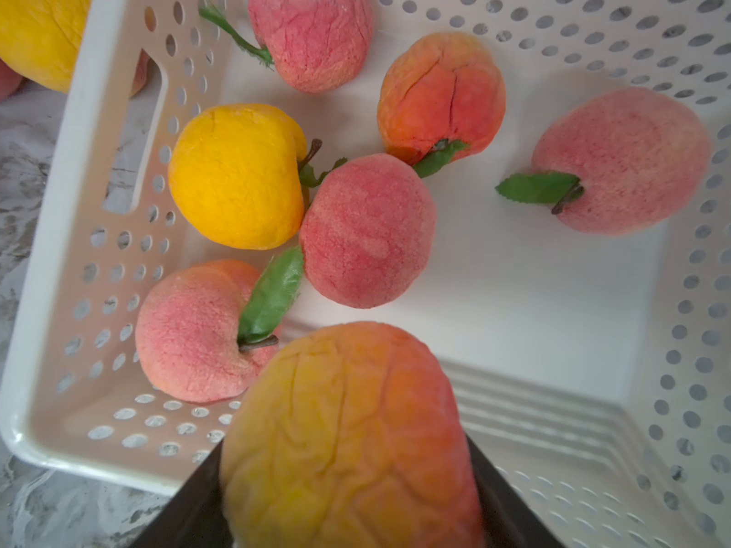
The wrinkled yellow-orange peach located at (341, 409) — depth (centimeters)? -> 7 cm
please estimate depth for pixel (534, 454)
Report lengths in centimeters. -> 22 cm
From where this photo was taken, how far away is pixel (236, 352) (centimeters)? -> 14 cm
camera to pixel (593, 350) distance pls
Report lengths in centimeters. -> 22 cm
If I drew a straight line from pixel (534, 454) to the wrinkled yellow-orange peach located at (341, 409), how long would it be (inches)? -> 8 in
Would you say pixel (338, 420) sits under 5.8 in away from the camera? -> yep
